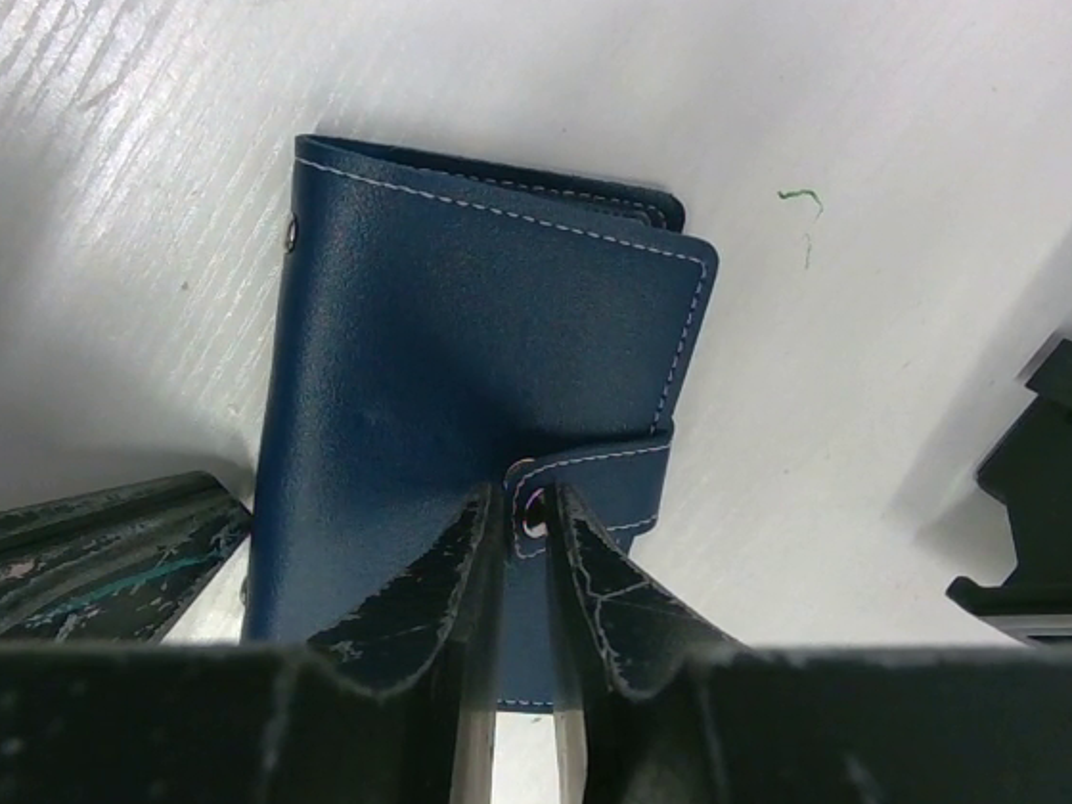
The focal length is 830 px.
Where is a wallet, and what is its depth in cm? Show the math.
Position in the image: (496, 288)
Edge pixels: (269, 398), (667, 463)
Span in pixels = sqrt((667 - 269)**2 + (463 - 398)**2) = 403 px
Physical span ~ 7.7 cm
Distance = focal length * physical span / span in pixels = 830 * 7.7 / 403 = 15.9 cm
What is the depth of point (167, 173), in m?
0.141
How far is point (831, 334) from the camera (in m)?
0.183
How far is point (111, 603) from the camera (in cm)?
13.7
